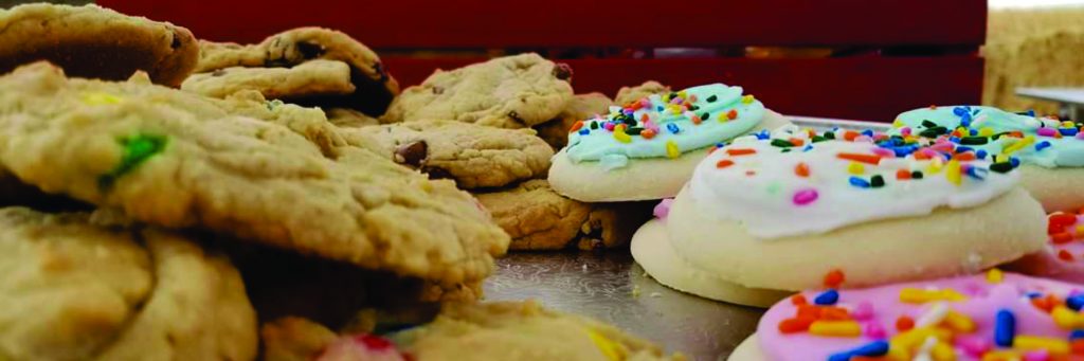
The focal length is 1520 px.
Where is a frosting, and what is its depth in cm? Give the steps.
Position in the image: (838, 181)
Endpoints: (688, 184), (1013, 175)
Size in the image = √((1013 − 688)² + (184 − 175)²) = 325 px
Real size ≈ 6.7 cm
Distance = focal length × real size ÷ size in the image = 1520 × 6.7 ÷ 325 = 31.3 cm
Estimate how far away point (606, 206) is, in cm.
40.2
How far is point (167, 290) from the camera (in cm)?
24.3
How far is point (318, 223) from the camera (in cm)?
25.4
